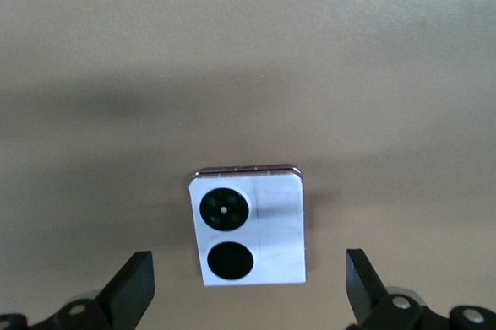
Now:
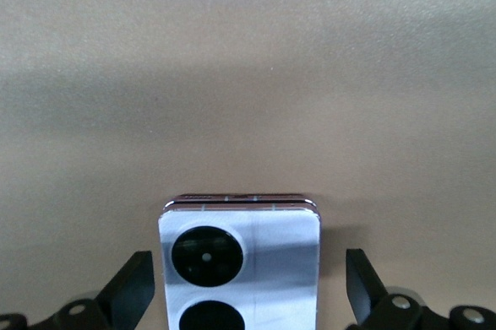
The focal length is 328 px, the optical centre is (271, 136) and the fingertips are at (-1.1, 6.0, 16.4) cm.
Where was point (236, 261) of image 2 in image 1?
[244, 211]
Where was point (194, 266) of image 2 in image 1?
[215, 216]
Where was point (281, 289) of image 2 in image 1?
[278, 233]
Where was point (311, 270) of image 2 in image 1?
[298, 218]
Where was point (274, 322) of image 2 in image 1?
[274, 257]
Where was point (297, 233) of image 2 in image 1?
[286, 191]
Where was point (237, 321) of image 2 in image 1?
[247, 256]
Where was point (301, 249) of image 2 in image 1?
[289, 203]
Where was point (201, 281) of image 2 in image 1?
[221, 227]
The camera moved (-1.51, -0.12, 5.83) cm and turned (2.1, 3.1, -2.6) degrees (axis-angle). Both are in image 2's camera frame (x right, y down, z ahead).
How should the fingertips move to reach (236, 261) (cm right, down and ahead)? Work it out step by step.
Same point in image 1: (244, 211)
Lens distortion: small
Without the rotation = (244, 211) rotated by (-2.1, -3.1, 2.6) degrees = (222, 223)
Shift in y = 223 - 261 = -38 px
Pixels from centre = 223 - 136 = 87 px
Depth = (focal length × move down - pixels from centre × move ahead) / shift = (328 × (-0.12) - 87 × 5.83) / (-38) = (-39.36 - 507.21) / (-38) = -546.57 / (-38) = 14.4 cm
Right of the camera = (x - centre x) × depth / focal length = (236 - 271) × 14.4 / 328 = -1.5 cm
Down from the camera = (y - centre y) × depth / focal length = (261 - 136) × 14.4 / 328 = 5.5 cm
Offset = (right, down, depth) - fingertips = (-1.5, 5.5, 14.4) - (-1.1, 6.0, 16.4) = (-0.4, -0.5, -2.0) cm
Would closing now pinch that exact spot? yes
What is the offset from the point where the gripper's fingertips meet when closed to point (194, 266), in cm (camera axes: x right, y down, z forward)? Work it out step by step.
Same point in image 1: (215, 216)
Lens distortion: small
Without the rotation = (215, 216) rotated by (-2.1, -3.1, 2.6) degrees = (192, 227)
Shift in y = 227 - 266 = -39 px
Pixels from centre = 227 - 136 = 91 px
Depth = (focal length × move down - pixels from centre × move ahead) / shift = (328 × (-0.12) - 91 × 5.83) / (-39) = (-39.36 - 530.53) / (-39) = -569.89 / (-39) = 14.6 cm
Right of the camera = (x - centre x) × depth / focal length = (194 - 271) × 14.6 / 328 = -3.4 cm
Down from the camera = (y - centre y) × depth / focal length = (266 - 136) × 14.6 / 328 = 5.8 cm
Offset = (right, down, depth) - fingertips = (-3.4, 5.8, 14.6) - (-1.1, 6.0, 16.4) = (-2.3, -0.2, -1.8) cm
Would closing now pinch that exact spot? maybe
